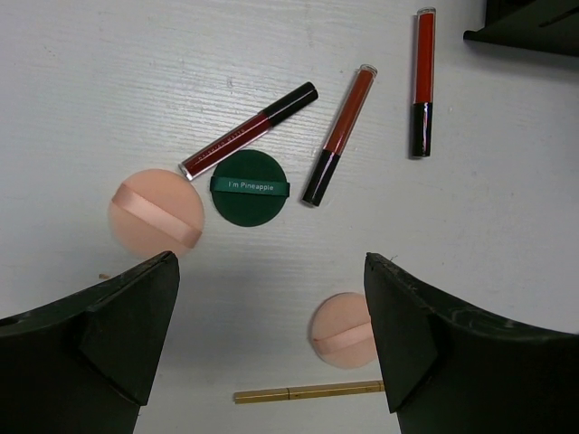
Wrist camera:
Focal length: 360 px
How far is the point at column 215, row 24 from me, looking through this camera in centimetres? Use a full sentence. By my estimate, the point at column 215, row 24 is 23.1 cm from the camera.
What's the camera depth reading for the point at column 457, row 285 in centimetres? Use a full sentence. The point at column 457, row 285 appears at a camera distance of 28.8 cm.
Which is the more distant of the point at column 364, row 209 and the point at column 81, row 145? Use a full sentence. Out of the point at column 364, row 209 and the point at column 81, row 145, the one further from the camera is the point at column 364, row 209.
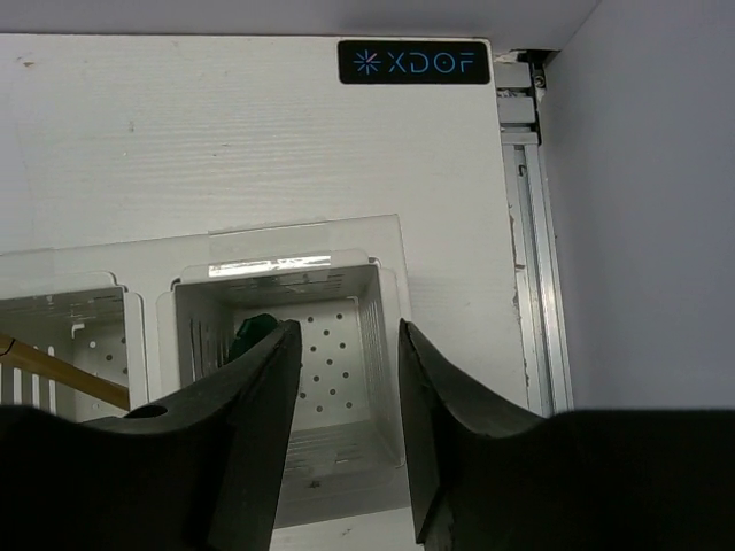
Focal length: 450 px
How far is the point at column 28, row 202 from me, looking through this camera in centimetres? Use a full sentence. By my estimate, the point at column 28, row 202 is 28.7 cm from the camera.
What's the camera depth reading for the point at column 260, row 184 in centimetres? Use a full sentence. The point at column 260, row 184 appears at a camera distance of 30.3 cm.
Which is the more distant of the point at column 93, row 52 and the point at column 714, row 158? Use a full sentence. Out of the point at column 93, row 52 and the point at column 714, row 158, the one further from the camera is the point at column 93, row 52.
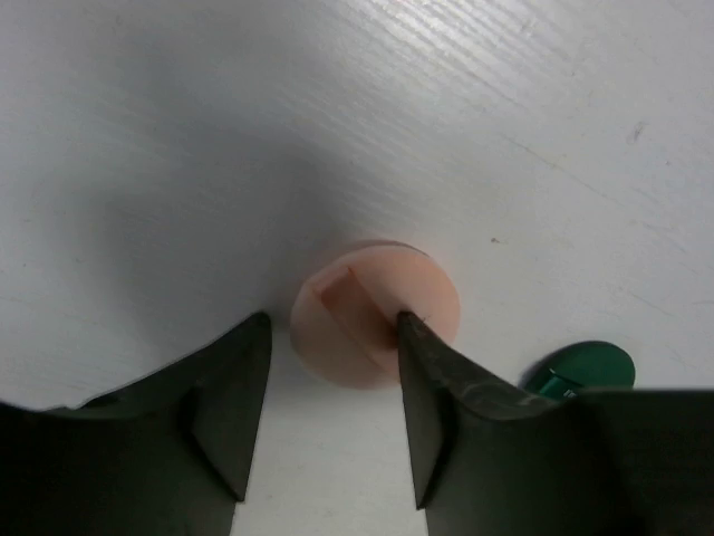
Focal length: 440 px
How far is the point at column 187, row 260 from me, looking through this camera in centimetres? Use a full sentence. By my estimate, the point at column 187, row 260 is 13.6 cm from the camera.
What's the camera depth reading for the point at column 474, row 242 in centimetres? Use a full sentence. The point at column 474, row 242 appears at a camera distance of 14.6 cm.
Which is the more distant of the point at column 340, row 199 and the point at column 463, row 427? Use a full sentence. Out of the point at column 340, row 199 and the point at column 463, row 427, the one further from the camera is the point at column 340, row 199.
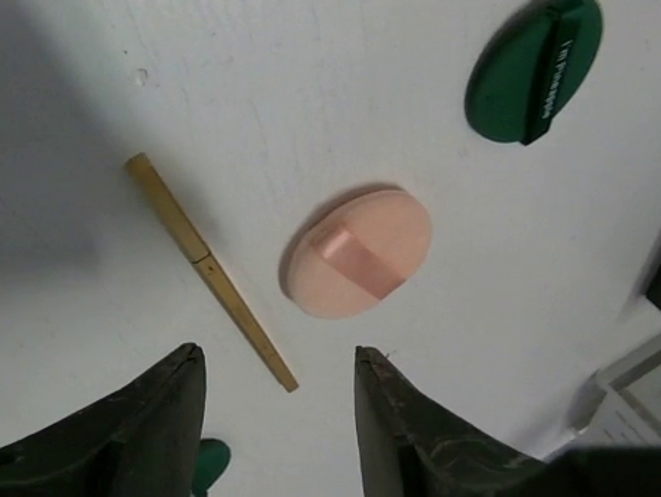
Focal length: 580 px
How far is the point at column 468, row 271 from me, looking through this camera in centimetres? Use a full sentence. By my estimate, the point at column 468, row 271 is 28.3 cm from the camera.
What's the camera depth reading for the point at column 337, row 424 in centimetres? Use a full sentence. The point at column 337, row 424 appears at a camera distance of 33.4 cm.
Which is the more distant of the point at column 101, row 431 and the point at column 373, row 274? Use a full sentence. Out of the point at column 101, row 431 and the point at column 373, row 274, the one further from the camera is the point at column 373, row 274.
